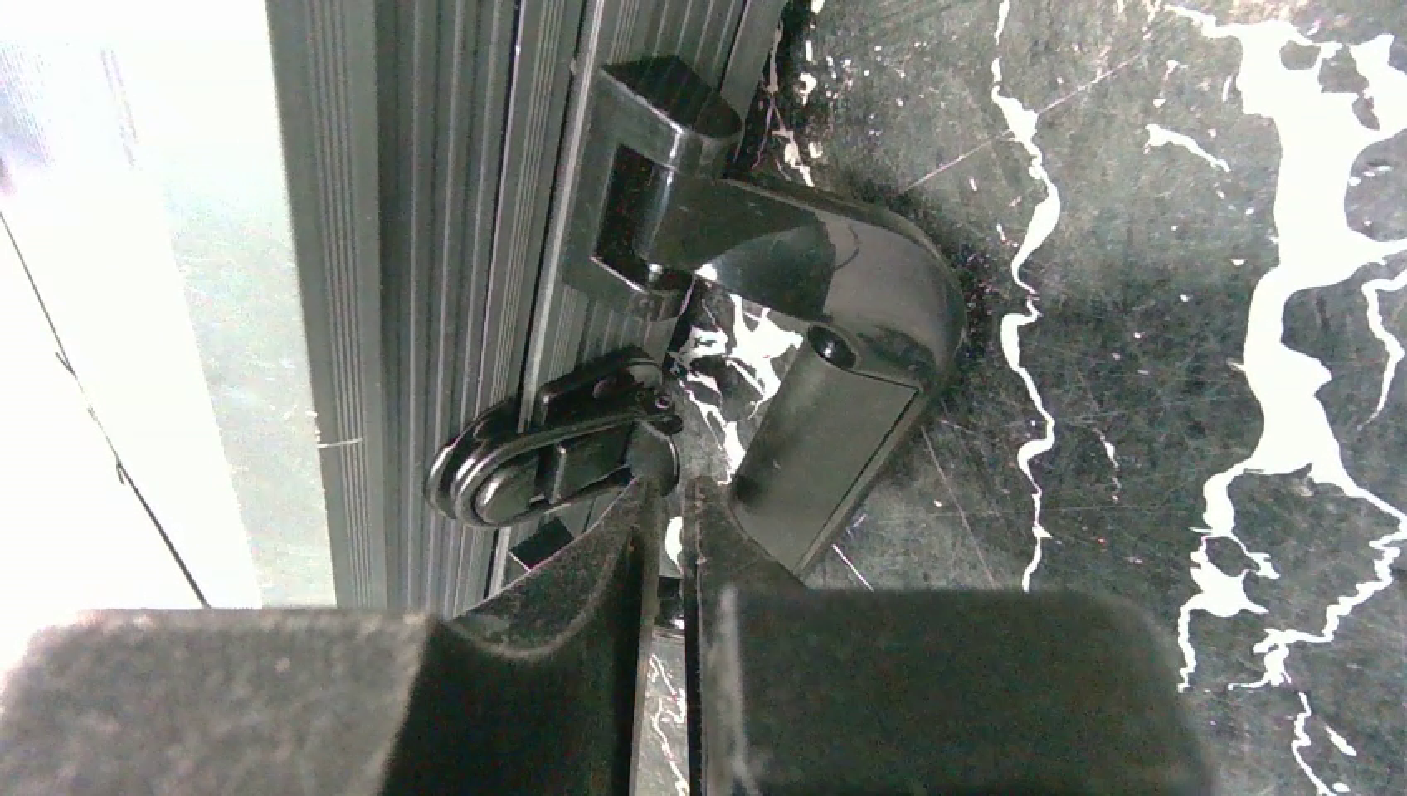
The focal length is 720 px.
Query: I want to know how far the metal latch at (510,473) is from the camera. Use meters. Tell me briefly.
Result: The metal latch at (510,473) is at a depth of 0.136 m.
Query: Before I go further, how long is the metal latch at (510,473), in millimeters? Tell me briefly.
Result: Physically, the metal latch at (510,473) is about 53 mm in length.
